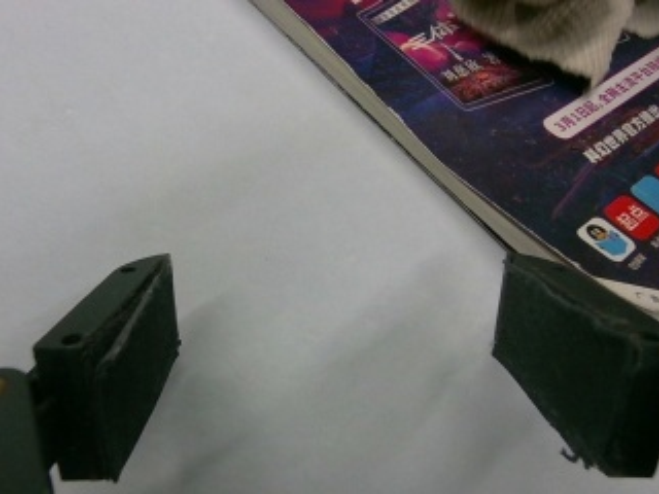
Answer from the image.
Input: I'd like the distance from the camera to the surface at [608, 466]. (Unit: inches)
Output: around 2.7 in
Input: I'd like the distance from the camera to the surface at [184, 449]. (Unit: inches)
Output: around 3.8 in
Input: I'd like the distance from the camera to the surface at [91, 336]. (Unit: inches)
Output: around 2.4 in
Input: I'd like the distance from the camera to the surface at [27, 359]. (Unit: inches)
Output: around 4.0 in
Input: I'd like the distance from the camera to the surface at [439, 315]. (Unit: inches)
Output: around 4.8 in
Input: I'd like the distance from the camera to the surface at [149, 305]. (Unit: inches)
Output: around 3.0 in
